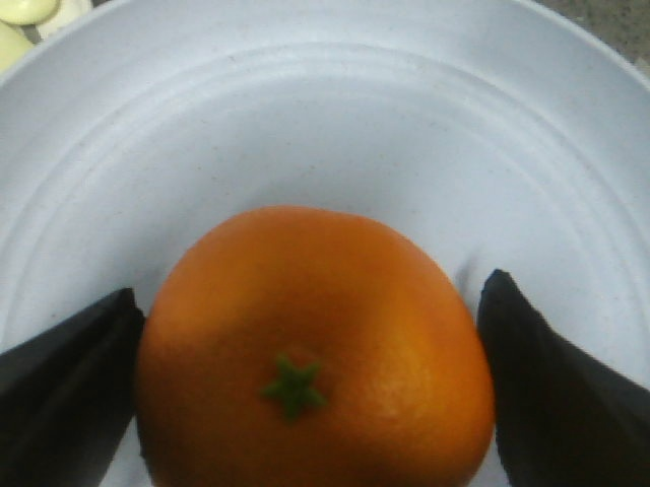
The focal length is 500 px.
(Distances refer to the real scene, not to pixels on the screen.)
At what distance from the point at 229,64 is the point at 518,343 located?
0.369ft

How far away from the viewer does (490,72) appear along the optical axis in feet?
0.496

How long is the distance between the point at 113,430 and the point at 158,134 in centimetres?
9.1

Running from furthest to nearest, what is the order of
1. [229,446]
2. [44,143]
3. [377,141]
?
[377,141]
[44,143]
[229,446]

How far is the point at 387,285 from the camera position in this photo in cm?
8.4

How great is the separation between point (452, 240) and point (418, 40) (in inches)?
2.43

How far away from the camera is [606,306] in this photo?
0.145 metres

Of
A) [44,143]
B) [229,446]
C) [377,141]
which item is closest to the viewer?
[229,446]

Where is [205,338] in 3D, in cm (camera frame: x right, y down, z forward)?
(-1.9, 1.9, 7.9)

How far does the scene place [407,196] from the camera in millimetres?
153

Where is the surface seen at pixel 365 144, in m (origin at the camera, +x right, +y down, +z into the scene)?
(0.012, -0.024, 0.157)

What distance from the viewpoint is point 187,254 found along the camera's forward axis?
95mm

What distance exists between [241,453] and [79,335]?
31 mm

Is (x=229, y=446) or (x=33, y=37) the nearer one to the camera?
(x=229, y=446)

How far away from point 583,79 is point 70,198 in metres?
0.151

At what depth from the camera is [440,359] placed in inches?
3.20

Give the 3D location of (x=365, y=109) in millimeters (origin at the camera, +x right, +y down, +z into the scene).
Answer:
(13, -36, 160)

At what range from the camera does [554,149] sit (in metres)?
0.150

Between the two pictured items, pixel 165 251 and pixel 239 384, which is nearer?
pixel 239 384

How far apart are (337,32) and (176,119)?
0.183ft

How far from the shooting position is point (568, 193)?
0.149 m

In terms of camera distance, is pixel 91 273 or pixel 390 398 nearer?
pixel 390 398

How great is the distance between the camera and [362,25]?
0.151m
